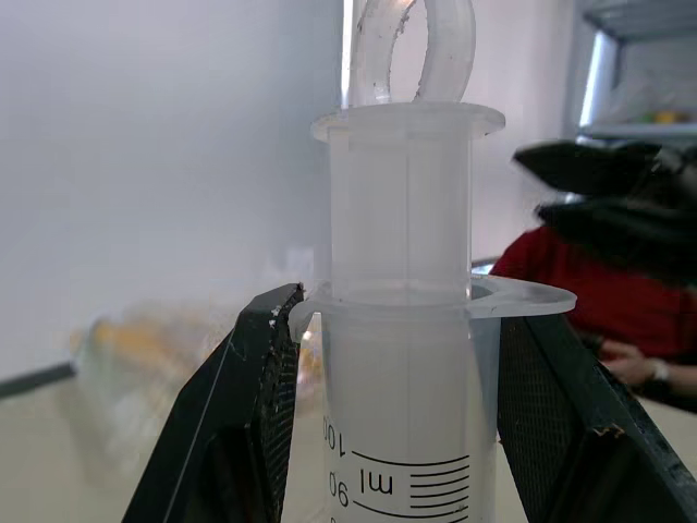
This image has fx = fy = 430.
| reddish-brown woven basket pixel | reddish-brown woven basket not visible |
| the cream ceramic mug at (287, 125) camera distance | cream ceramic mug not found |
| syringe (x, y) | (408, 328) |
